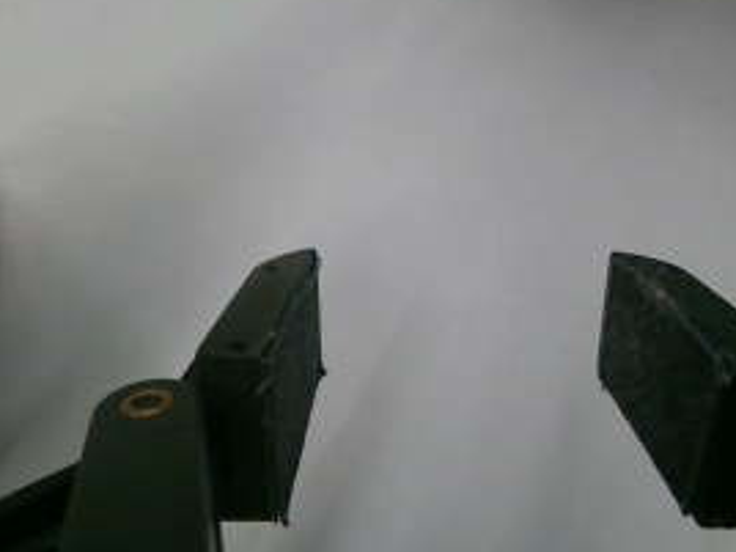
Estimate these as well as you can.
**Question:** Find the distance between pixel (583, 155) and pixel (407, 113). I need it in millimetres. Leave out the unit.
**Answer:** 64

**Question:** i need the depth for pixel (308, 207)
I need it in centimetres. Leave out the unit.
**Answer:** 18.6

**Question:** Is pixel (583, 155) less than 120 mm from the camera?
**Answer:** no

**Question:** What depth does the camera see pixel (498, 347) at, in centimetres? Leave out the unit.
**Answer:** 17.5

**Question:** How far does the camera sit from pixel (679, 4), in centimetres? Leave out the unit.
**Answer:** 24.2

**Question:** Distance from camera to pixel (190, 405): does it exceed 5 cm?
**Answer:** yes

